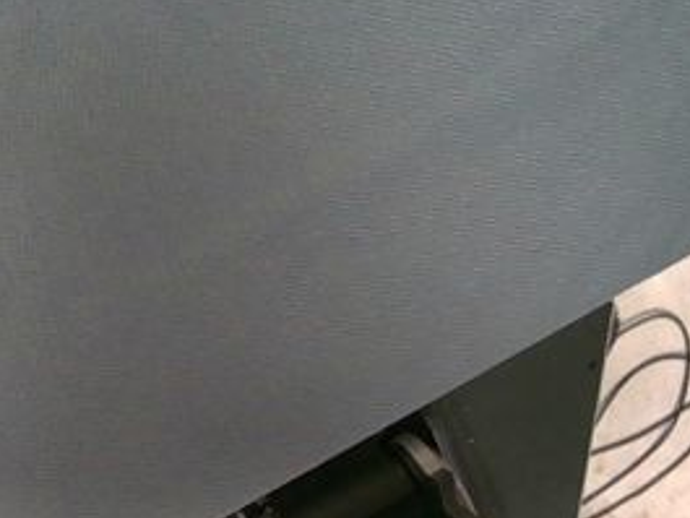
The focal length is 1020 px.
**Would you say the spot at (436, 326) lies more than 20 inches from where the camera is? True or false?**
False.

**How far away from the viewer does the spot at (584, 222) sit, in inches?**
9.9

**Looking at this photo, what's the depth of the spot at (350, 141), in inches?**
8.9

